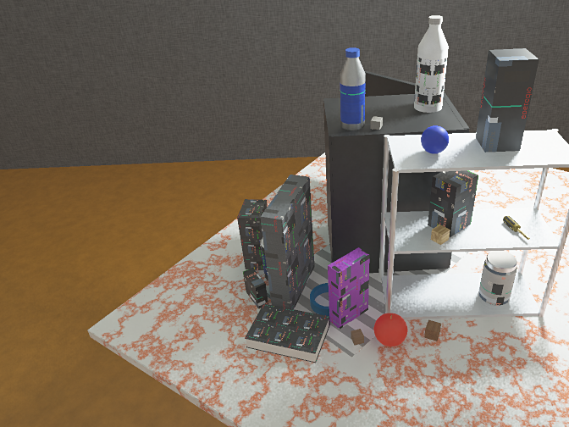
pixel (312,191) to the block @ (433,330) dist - 0.7m
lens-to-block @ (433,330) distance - 1.1m
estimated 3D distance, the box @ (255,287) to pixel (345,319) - 0.2m
